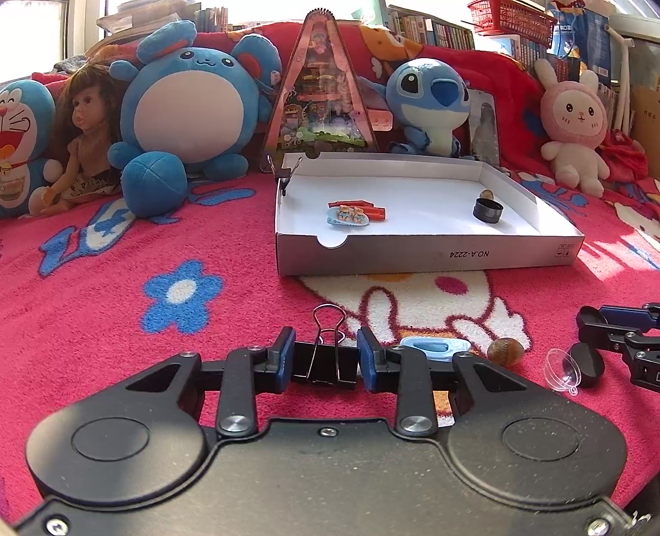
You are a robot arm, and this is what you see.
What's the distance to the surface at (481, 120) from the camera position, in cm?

49.6 cm, roughly.

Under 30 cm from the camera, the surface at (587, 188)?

no

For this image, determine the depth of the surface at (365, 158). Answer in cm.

39.9 cm, roughly.

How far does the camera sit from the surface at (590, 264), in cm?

I'd estimate 24.9 cm.

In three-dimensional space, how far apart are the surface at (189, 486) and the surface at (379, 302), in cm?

That's roughly 17.3 cm.

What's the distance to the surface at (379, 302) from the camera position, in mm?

I'd estimate 202 mm.

